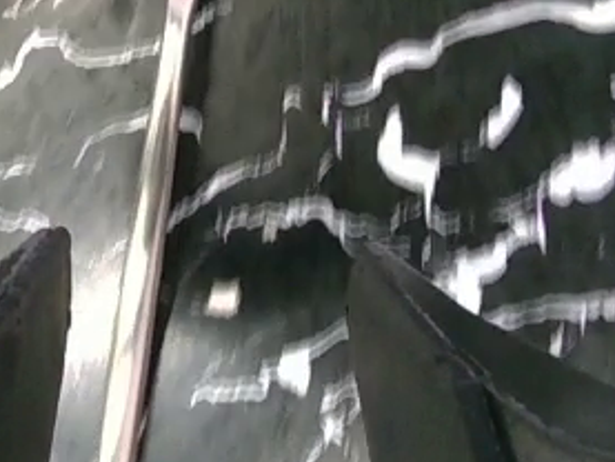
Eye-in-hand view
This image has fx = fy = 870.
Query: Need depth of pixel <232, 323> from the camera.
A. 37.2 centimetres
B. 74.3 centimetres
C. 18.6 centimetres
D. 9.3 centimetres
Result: C. 18.6 centimetres
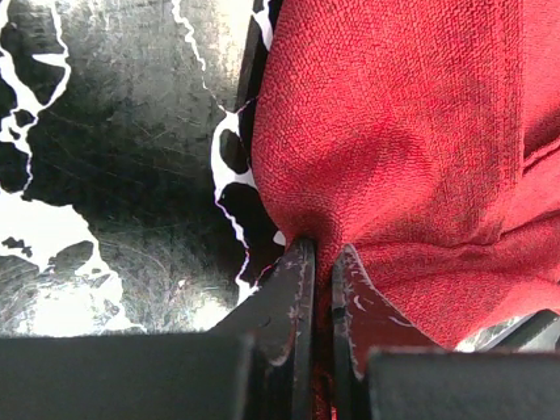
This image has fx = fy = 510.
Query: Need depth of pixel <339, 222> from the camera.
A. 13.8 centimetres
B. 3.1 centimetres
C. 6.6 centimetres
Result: A. 13.8 centimetres
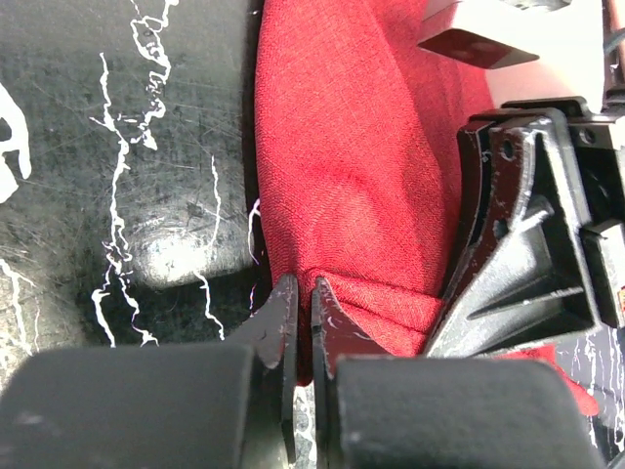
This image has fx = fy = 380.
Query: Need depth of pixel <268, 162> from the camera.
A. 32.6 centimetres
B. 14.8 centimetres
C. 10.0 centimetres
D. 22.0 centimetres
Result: B. 14.8 centimetres
